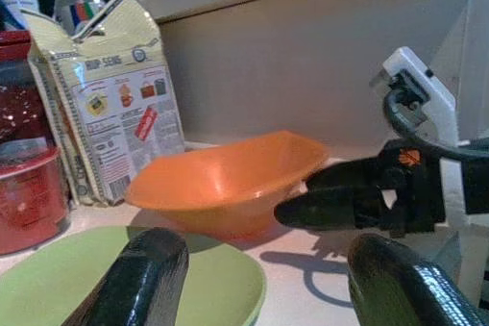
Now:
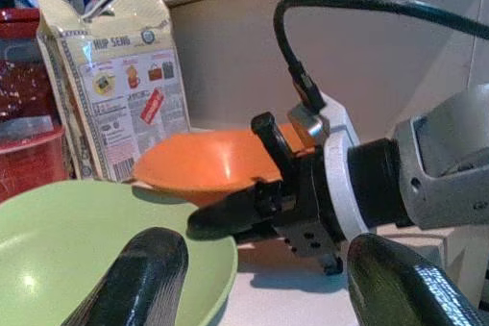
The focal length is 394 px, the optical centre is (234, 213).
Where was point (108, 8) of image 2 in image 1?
[98, 28]
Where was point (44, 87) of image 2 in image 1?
[37, 109]
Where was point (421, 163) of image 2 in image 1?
moved
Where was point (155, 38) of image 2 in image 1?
[146, 56]
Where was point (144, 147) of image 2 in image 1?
[139, 164]
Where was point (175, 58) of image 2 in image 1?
[167, 74]
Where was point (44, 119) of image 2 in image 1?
[38, 141]
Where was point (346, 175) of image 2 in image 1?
moved
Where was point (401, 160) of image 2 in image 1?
moved
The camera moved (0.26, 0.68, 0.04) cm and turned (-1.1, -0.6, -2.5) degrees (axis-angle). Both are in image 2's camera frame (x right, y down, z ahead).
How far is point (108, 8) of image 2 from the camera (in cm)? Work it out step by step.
Same point in image 1: (98, 28)
Lens distortion: small
Without the rotation = (98, 28) rotated by (1.1, 0.6, 2.5) degrees = (110, 14)
Parallax in y = 14 − 8 = 6 px, too small to triangulate
Estimated depth ≈ 47.7 cm
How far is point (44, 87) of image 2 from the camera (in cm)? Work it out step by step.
Same point in image 1: (37, 109)
Lens distortion: small
Without the rotation = (37, 109) rotated by (1.1, 0.6, 2.5) degrees = (46, 93)
Parallax in y = 93 − 87 = 6 px, too small to triangulate
Estimated depth ≈ 46.0 cm
